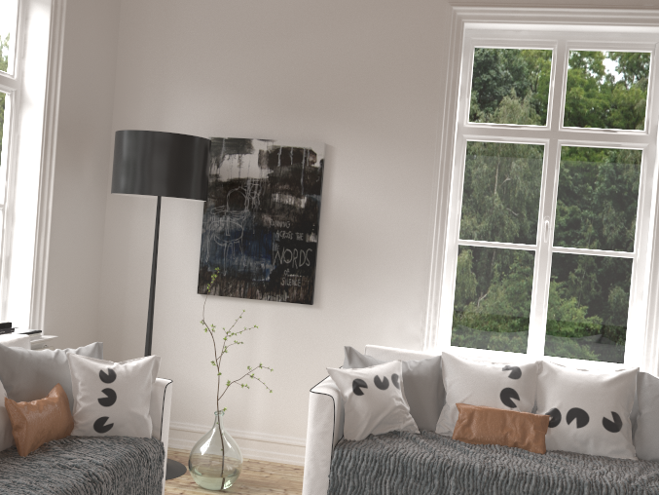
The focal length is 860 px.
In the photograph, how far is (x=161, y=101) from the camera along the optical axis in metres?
5.04

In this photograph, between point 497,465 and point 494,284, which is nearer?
point 497,465

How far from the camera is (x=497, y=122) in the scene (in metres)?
4.87

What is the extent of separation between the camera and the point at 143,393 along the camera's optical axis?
11.6 feet

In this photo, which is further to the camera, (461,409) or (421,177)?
(421,177)

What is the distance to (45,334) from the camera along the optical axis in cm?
452

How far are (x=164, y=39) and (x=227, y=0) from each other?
0.44m

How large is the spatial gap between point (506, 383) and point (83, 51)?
2835 millimetres

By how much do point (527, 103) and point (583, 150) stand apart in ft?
1.32

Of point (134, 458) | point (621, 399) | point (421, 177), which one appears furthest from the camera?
point (421, 177)

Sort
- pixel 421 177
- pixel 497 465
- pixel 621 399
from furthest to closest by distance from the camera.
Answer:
1. pixel 421 177
2. pixel 621 399
3. pixel 497 465

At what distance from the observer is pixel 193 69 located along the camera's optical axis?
5.00m

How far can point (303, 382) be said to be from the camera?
192 inches

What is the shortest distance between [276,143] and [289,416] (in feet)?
5.07

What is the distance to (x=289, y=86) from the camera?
4.89 meters

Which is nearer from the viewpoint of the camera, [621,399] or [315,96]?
[621,399]

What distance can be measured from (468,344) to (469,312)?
0.60 ft

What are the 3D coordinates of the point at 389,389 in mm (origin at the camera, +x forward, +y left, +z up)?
(3875, -270, -635)

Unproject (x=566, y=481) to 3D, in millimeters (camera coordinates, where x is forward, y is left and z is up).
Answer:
(3477, -945, -936)

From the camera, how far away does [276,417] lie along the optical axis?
4904mm

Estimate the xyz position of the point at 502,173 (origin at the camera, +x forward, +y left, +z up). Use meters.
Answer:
(4.86, -0.97, 0.41)

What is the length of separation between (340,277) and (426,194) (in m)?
0.66

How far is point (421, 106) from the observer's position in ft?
15.6
